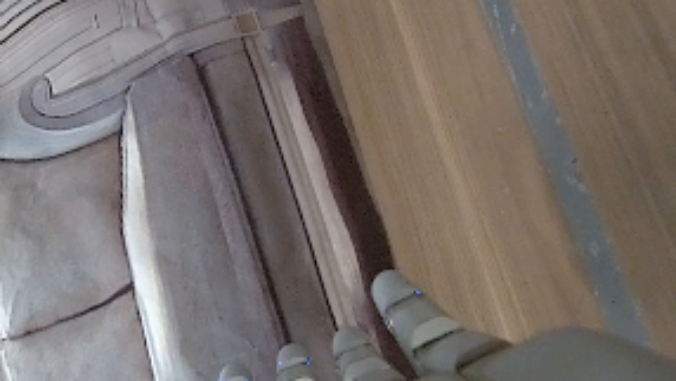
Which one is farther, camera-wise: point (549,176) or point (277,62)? I think point (277,62).
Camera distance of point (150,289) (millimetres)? 444 mm, roughly.
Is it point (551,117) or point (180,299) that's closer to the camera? It's point (551,117).
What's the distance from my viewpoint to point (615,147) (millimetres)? I'd estimate 213 mm.
